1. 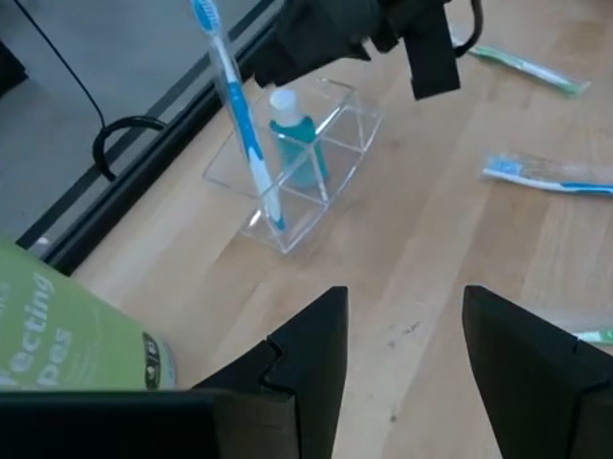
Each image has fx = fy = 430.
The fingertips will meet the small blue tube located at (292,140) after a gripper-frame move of 64 millimetres to the left, 6 millimetres up and 225 millimetres forward.
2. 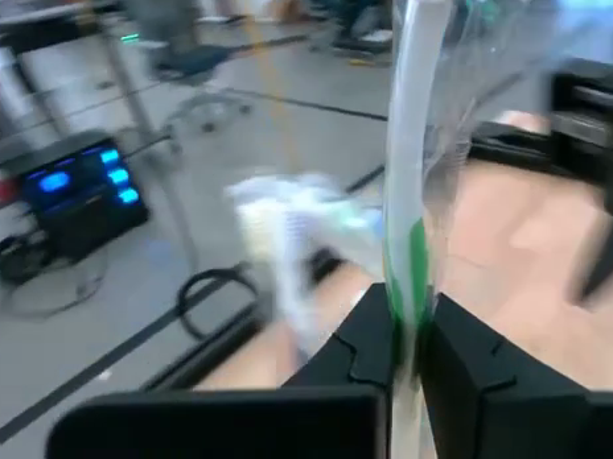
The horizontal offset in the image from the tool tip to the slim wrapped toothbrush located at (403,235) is 2 millimetres to the left.
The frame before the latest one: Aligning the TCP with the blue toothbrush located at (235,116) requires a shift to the left.
